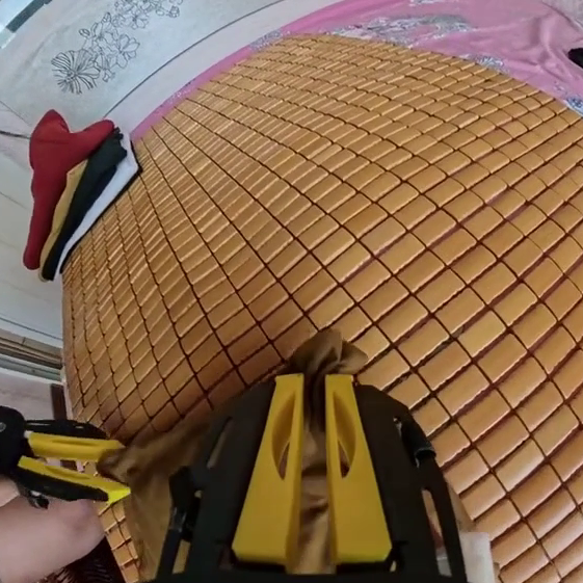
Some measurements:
Would you say pixel (457, 272) lies more than 81 millimetres from where the camera is?
a. No
b. Yes
-> b.
What's the as-the-crow-flies distance from pixel (457, 272) to pixel (136, 170)?
a. 566 millimetres
b. 254 millimetres
c. 379 millimetres
-> a.
If I'm looking through this camera, how far away is pixel (472, 242)?
a. 99 millimetres
b. 430 millimetres
c. 47 millimetres
d. 206 millimetres
-> d.
Estimate how far from the lens pixel (430, 298) is.
a. 108 millimetres
b. 197 millimetres
-> b.
distance pixel (202, 374) and pixel (270, 209)
a. 288 millimetres
b. 177 millimetres
-> b.
Now determine: pixel (202, 374) or pixel (100, 186), which is farther from the camera?
a. pixel (202, 374)
b. pixel (100, 186)
-> b.
